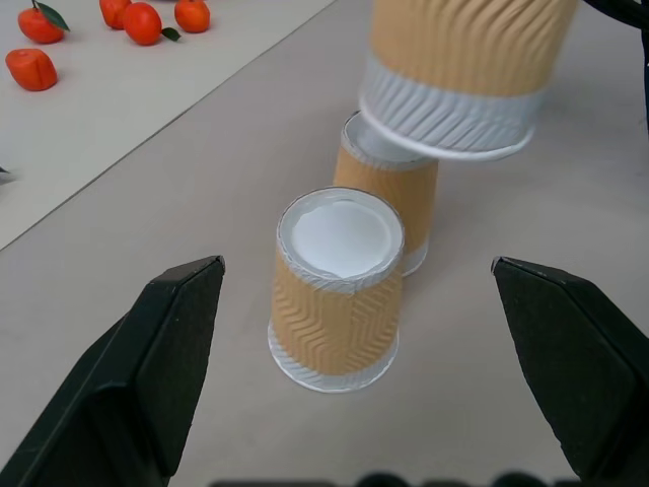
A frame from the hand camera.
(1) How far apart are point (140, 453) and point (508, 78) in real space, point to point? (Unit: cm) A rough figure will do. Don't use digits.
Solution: thirteen centimetres
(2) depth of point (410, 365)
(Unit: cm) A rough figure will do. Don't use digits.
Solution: twenty-one centimetres
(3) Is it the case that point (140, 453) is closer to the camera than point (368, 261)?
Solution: yes
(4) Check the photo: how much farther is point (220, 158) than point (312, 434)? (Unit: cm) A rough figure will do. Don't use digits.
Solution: fourteen centimetres
